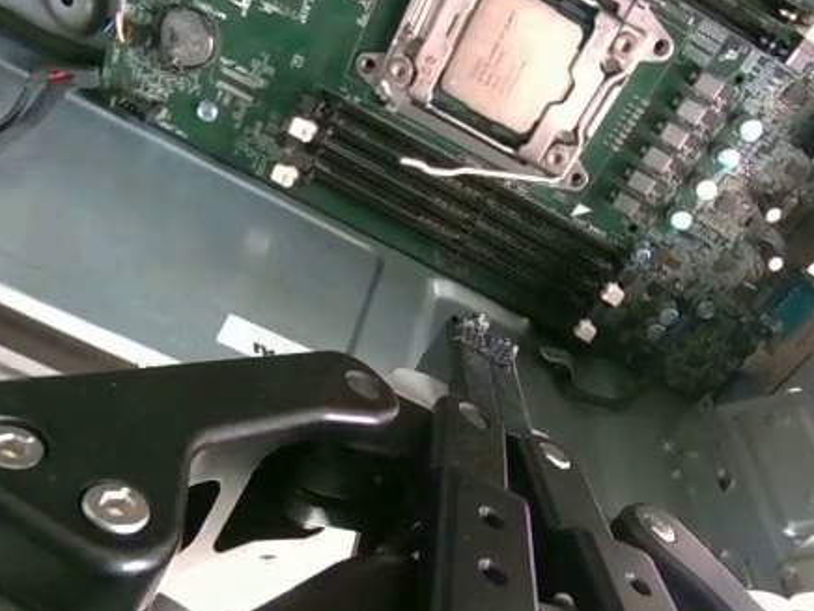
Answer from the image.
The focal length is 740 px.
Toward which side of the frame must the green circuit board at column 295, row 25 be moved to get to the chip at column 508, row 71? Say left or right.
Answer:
right
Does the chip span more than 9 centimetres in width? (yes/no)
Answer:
no
